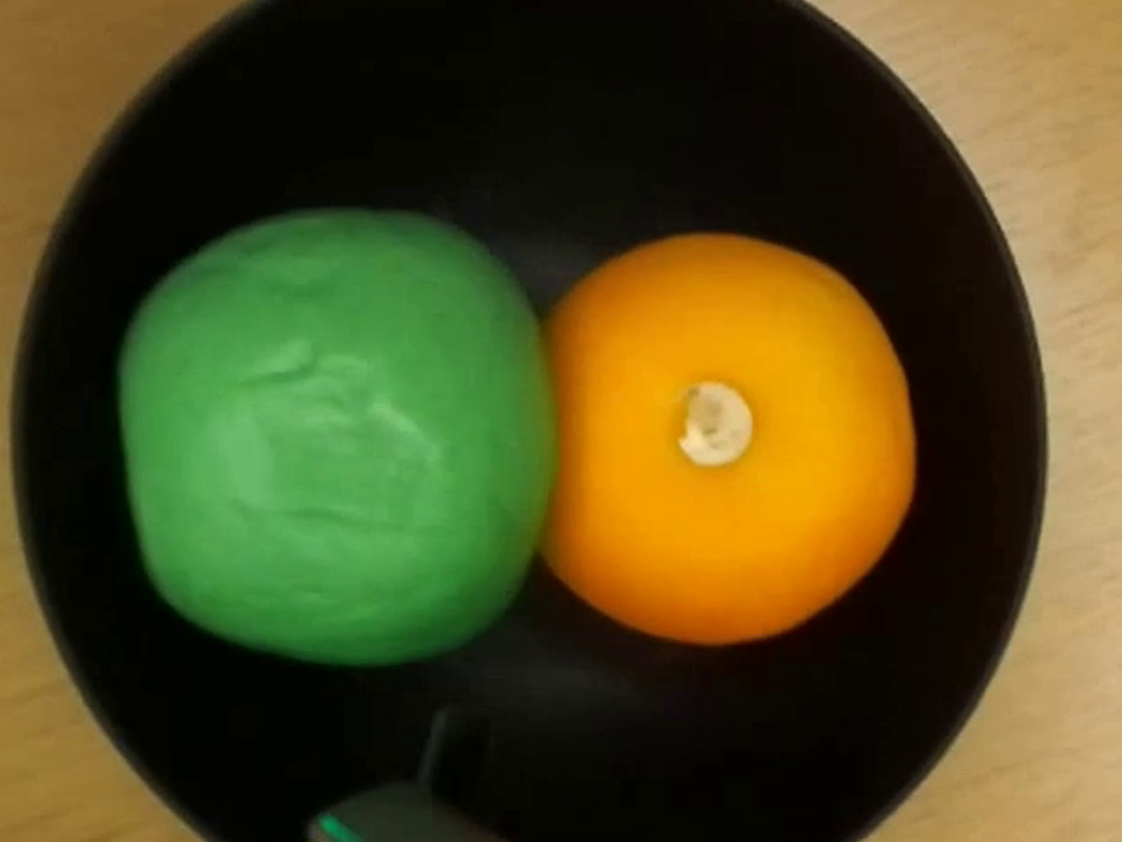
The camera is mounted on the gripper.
Query: open gripper how much for the orange fruit at column 731, row 494 (m)? Roughly is fine.
Result: 0.07 meters.
Query: Of the green ball at column 336, row 376 and the black bowl at column 538, row 81, which one is farther from the camera?
Result: The black bowl.
Query: Say the depth of the orange fruit at column 731, row 494. (in m) Roughly is fine.
Result: 0.24 meters.
Query: Does the green ball at column 336, row 376 measure wider than 0.03 meters across?
Result: Yes.
